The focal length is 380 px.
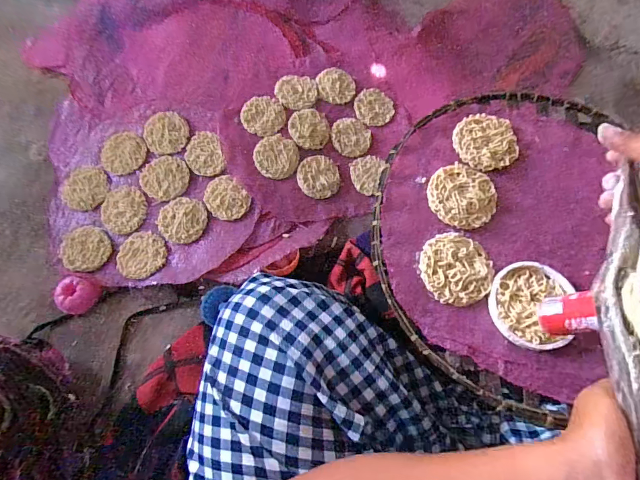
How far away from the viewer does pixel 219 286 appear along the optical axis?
1.936 ft

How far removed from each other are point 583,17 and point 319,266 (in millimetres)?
764

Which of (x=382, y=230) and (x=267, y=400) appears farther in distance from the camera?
(x=382, y=230)

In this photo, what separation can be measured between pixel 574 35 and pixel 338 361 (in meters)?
0.851

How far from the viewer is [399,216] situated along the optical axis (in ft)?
1.368

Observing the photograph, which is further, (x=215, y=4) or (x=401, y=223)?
(x=215, y=4)

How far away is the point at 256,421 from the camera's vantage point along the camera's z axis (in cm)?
35.5

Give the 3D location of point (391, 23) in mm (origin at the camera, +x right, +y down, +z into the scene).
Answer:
(149, -454, 797)

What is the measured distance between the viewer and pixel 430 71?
0.785 m

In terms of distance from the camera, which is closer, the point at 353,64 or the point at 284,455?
the point at 284,455

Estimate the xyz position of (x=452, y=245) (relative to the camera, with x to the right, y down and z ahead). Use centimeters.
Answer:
(14.0, 0.5, 40.3)

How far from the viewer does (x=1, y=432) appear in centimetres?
40.1

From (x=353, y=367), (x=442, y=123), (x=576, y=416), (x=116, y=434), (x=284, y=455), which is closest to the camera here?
(x=576, y=416)

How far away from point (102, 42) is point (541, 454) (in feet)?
2.876

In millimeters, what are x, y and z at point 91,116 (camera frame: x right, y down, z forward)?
(-403, -218, 668)

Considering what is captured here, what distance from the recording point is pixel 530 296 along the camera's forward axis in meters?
0.385

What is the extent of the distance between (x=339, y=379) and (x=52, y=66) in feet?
2.573

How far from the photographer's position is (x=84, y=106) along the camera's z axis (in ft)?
2.212

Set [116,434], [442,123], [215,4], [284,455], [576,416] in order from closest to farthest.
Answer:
[576,416] < [284,455] < [442,123] < [116,434] < [215,4]

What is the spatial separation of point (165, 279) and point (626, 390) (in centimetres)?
56.2

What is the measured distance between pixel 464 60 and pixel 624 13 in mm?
313

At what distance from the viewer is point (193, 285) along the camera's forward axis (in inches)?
23.53

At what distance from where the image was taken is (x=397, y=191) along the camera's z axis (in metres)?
0.427
